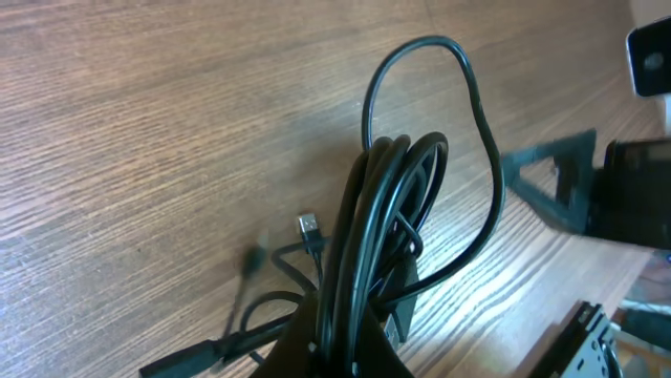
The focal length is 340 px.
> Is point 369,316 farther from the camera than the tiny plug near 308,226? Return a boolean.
False
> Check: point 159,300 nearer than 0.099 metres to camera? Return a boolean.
False
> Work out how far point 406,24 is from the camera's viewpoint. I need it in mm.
318 millimetres
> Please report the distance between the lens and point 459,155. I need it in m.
0.339 metres
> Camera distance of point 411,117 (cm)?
31.2 centimetres
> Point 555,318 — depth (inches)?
15.7 inches
